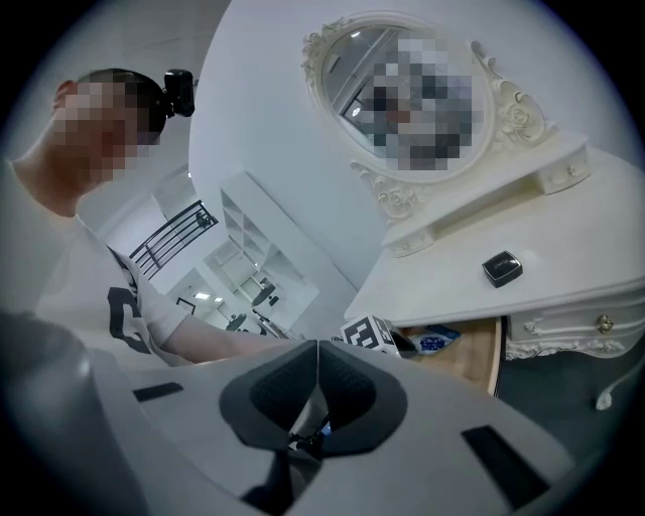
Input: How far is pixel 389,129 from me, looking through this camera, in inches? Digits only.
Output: 15.6
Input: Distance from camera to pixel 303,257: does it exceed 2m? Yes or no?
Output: No
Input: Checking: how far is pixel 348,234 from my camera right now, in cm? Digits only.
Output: 89.7
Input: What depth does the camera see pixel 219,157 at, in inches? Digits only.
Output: 46.3
